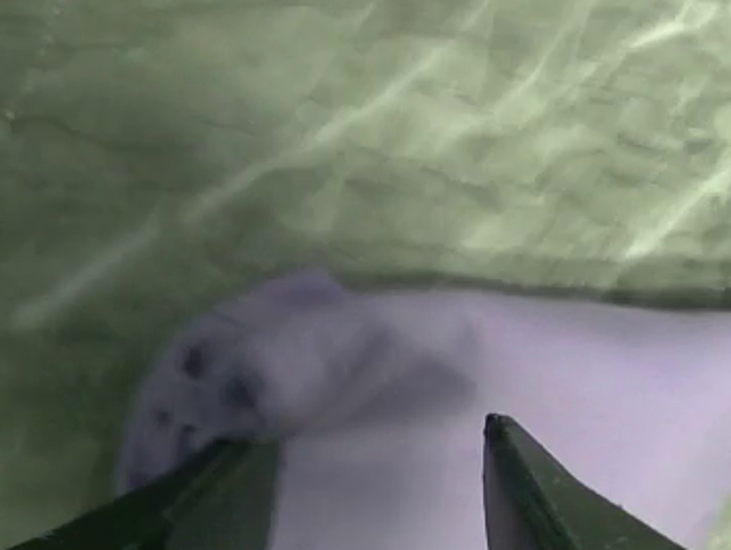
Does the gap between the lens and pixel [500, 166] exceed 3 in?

Yes

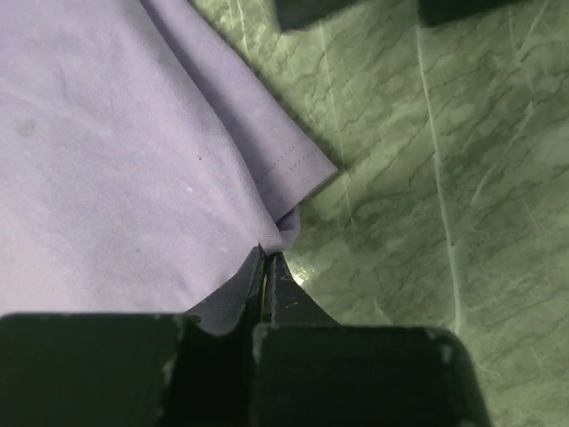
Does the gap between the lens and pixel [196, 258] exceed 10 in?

No

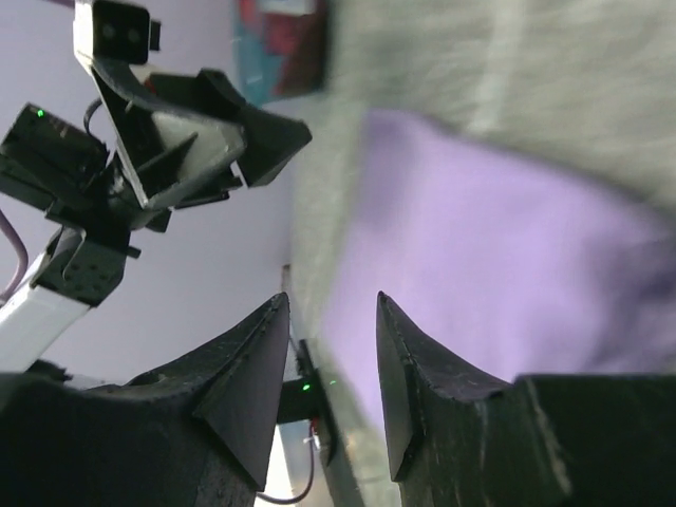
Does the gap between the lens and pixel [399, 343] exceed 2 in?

Yes

